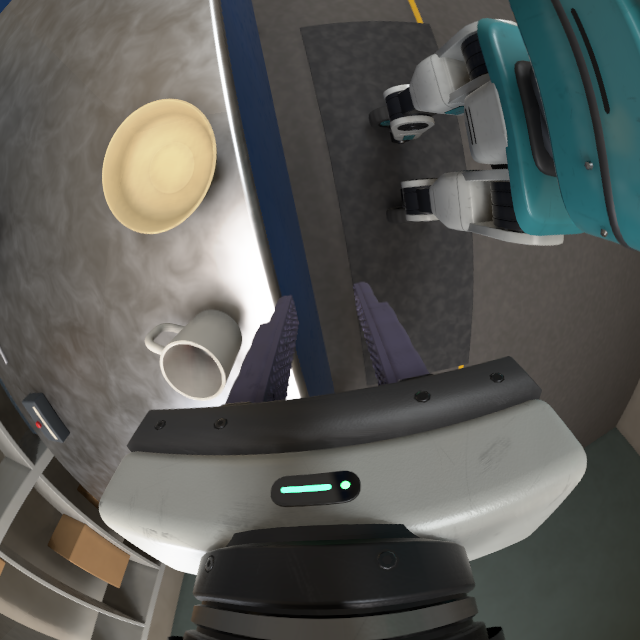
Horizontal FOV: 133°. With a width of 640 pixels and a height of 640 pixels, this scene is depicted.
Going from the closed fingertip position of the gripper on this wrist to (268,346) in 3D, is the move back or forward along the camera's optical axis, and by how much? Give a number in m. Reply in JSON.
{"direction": "back", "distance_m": 0.072}

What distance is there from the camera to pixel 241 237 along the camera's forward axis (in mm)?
301

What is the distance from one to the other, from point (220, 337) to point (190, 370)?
0.07 metres

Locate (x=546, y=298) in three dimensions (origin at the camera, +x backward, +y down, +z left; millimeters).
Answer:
(-1234, -127, -1337)

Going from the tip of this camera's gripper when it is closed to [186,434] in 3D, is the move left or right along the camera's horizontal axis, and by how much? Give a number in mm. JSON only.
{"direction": "left", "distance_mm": 44}

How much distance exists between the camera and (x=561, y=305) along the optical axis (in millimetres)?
1252

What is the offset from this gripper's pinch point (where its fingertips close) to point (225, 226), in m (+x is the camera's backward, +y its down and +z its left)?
(-0.087, -0.097, 0.114)

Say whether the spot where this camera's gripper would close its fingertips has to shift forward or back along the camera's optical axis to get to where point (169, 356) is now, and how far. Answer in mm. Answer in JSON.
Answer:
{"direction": "forward", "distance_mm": 76}

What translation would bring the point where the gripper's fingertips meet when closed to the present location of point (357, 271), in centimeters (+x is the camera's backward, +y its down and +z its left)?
(-96.4, -19.8, -15.9)

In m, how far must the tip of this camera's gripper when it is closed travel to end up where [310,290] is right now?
0.69

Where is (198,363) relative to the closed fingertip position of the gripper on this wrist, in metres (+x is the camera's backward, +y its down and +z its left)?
(-0.129, 0.070, 0.165)

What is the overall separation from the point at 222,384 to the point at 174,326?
0.11 m

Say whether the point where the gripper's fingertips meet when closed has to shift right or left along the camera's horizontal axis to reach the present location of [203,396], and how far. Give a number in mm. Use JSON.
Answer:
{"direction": "left", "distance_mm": 139}

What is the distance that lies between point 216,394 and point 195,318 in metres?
0.10

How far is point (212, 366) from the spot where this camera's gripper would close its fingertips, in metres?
0.21

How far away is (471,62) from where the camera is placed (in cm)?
24.9

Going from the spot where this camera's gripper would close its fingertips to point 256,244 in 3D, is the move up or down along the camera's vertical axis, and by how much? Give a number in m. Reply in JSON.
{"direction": "up", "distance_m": 0.075}

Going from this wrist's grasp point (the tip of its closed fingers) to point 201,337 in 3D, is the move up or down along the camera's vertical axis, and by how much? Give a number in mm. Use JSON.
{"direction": "down", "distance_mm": 31}

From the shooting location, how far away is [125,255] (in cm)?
30.3

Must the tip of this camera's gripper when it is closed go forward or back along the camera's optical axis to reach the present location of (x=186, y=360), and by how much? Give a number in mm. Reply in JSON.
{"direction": "forward", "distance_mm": 113}
